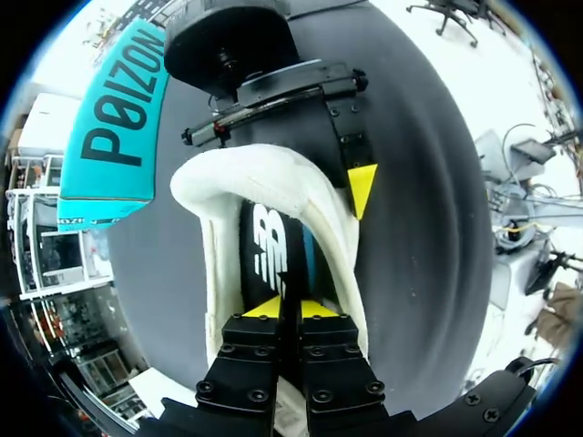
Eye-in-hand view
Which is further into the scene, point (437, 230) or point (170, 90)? In terms of distance to the camera, between point (437, 230) and point (170, 90) the larger belongs to point (170, 90).
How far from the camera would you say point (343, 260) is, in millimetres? The distance from the camera to point (343, 260) is 80 mm.
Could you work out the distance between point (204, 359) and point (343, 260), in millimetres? A straight line from point (204, 359) to point (343, 260) would be 286 mm long.
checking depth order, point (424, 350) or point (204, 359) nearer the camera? The nearer to the camera, of point (424, 350) and point (204, 359), is point (424, 350).
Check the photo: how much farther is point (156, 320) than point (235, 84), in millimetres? The depth offset of point (156, 320) relative to point (235, 84) is 153 mm.
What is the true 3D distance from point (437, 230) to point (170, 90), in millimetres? Straight-line distance, point (437, 230) to point (170, 90): 425 mm.
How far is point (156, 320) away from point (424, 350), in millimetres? In the real scene, point (156, 320) and point (424, 350) are separated by 409 mm, point to point.
